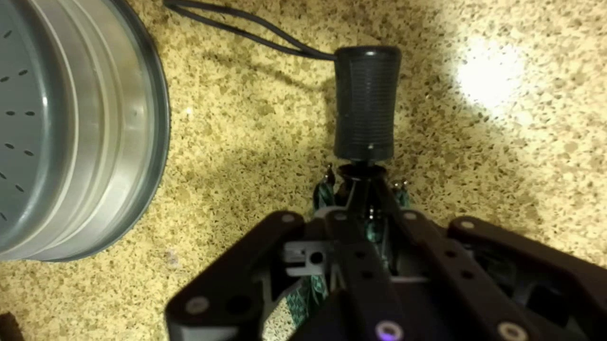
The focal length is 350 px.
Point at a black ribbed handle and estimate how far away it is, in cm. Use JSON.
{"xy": [367, 64], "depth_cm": 15.3}
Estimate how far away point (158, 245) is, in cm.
29.8
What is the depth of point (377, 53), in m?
0.151
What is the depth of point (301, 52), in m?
0.251
